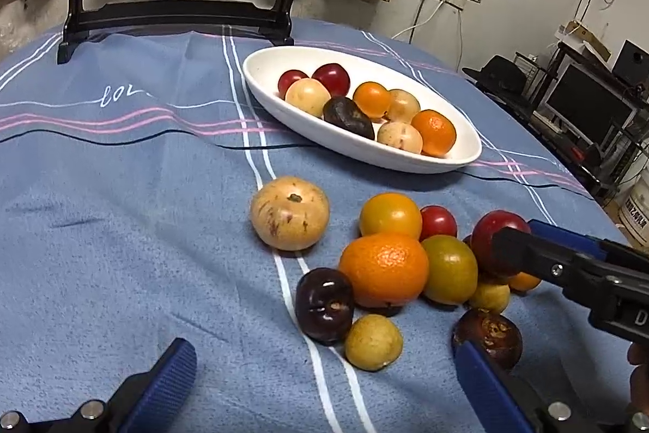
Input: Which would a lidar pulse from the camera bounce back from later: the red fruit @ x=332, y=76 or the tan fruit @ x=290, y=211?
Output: The red fruit
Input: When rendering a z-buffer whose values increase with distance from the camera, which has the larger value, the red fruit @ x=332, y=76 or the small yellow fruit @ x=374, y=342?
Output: The red fruit
